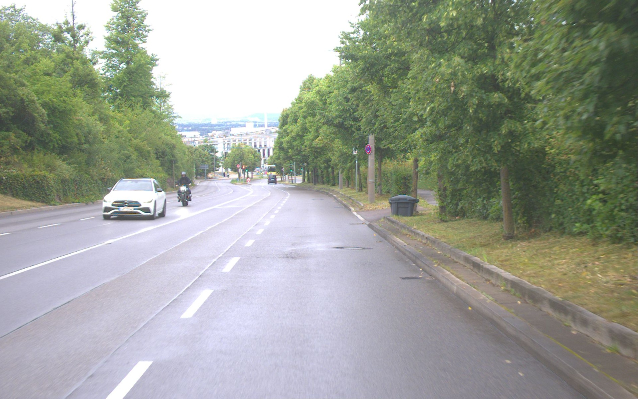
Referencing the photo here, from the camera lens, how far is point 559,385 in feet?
28.0

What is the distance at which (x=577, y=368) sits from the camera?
8.63 m

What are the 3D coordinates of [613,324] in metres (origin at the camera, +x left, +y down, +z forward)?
(-2.50, 1.08, 9.60)

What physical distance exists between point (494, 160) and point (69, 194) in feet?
127

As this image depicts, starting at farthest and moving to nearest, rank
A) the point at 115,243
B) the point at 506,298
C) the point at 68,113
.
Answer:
the point at 68,113 → the point at 115,243 → the point at 506,298

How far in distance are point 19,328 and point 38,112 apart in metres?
43.7

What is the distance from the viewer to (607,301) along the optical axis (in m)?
11.2

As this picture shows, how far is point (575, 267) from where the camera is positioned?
46.3 ft

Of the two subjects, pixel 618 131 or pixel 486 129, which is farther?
pixel 486 129

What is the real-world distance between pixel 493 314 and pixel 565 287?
2.81 feet

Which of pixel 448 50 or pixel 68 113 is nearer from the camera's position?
pixel 448 50

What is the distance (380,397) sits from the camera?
26.4 ft

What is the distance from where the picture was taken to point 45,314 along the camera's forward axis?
12718mm

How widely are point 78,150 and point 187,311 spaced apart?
156 ft

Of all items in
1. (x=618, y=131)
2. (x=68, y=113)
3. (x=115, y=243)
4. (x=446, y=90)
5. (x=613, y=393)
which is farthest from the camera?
(x=68, y=113)

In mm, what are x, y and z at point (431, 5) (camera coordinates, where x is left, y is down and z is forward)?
(-1973, -3238, 19533)

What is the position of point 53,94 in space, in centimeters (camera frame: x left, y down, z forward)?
(1290, -490, 5578)

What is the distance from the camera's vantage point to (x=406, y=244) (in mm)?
24473

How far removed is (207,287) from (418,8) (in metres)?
6.42

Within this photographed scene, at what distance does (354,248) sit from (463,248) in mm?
5318

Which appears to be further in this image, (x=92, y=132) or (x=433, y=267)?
(x=92, y=132)

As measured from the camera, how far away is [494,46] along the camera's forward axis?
63.3 ft

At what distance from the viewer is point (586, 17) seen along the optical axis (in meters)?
9.05
